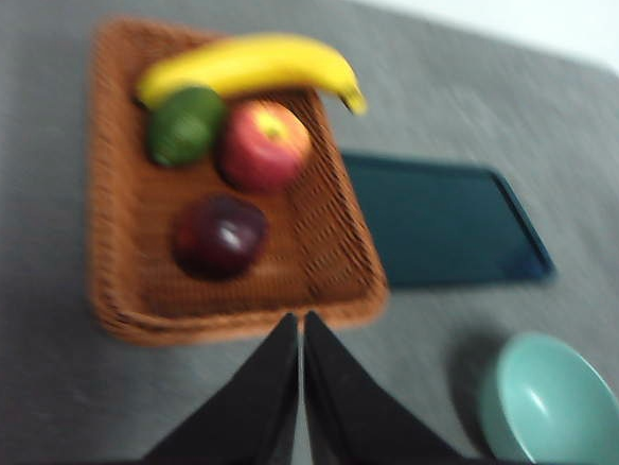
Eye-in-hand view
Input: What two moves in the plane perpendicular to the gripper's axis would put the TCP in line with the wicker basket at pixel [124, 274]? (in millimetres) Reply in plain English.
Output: It's 111 mm to the left and 71 mm down in the gripper's frame.
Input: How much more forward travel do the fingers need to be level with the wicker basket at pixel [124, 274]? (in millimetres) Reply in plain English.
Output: Around 161 mm forward.
